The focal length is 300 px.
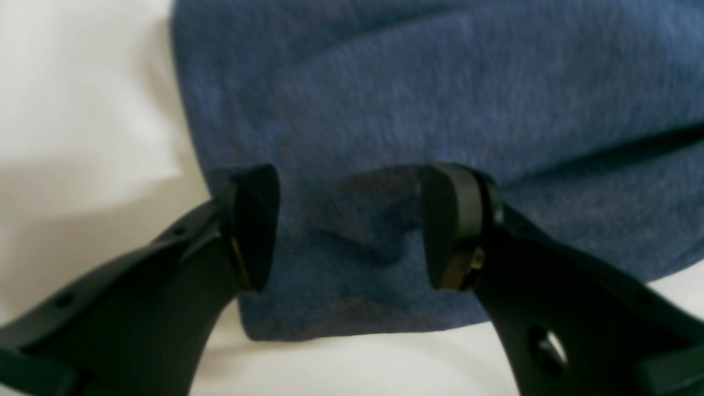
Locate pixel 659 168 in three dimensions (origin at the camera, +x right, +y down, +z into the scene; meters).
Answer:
(0.119, -0.013, 0.116)

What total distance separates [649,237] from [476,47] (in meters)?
0.102

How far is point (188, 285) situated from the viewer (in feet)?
0.236

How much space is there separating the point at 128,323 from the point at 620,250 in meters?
0.155

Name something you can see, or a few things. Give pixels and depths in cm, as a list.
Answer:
- cloth (440, 100): 11.1 cm

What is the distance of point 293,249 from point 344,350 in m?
0.074

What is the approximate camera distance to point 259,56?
12.2 cm

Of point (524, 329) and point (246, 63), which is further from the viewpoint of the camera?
point (246, 63)

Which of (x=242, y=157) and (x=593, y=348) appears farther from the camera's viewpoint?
(x=242, y=157)

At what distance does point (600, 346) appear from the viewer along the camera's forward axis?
5.4cm

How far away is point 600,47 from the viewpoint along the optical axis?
0.364ft

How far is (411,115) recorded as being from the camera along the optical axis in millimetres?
109

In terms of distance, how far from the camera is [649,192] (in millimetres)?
118

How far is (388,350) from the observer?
154 mm

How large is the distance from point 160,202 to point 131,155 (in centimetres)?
2.8

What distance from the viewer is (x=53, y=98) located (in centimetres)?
15.5

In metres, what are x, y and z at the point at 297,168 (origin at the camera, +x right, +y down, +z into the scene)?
(-0.022, -0.012, 0.110)

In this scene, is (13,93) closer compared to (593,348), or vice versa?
(593,348)
